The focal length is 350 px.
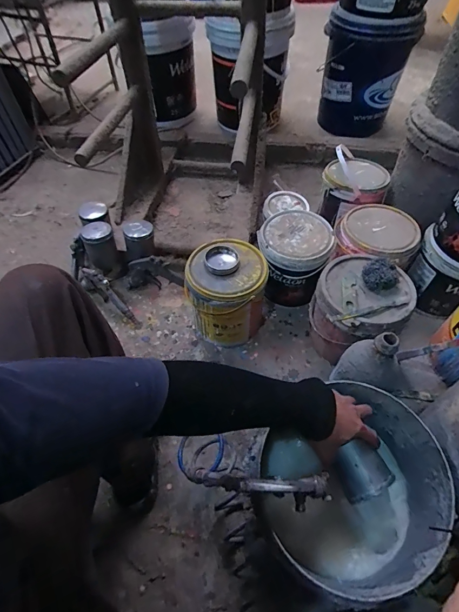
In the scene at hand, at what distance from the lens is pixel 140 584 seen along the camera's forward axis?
0.643 m

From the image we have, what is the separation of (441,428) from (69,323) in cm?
57.7

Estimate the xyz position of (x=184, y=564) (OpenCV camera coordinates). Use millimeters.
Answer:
(-82, 466, 660)

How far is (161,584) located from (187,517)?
107 mm

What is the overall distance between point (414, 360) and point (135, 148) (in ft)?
3.255

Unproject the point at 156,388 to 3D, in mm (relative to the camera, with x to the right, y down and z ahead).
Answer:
(-71, 79, 347)

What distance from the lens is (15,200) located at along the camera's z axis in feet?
4.105

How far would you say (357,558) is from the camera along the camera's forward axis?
0.540m

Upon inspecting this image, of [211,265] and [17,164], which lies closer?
[211,265]

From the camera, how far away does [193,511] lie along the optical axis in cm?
70.4

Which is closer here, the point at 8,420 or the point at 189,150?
the point at 8,420

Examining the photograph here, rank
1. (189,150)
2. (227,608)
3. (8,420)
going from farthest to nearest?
1. (189,150)
2. (227,608)
3. (8,420)

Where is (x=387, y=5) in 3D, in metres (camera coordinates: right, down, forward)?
(0.491, -0.937, 1.056)

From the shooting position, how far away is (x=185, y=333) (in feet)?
3.019

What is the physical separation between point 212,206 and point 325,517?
971 millimetres

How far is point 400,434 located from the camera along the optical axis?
574 mm

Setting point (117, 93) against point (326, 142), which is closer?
point (326, 142)

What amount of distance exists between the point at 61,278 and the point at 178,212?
2.559 feet

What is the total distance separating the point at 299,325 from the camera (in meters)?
0.927

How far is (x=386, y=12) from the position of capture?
1.080 meters

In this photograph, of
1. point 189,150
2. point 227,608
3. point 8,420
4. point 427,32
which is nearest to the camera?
point 8,420

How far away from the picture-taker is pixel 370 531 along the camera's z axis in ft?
1.846

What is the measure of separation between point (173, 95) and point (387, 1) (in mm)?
812
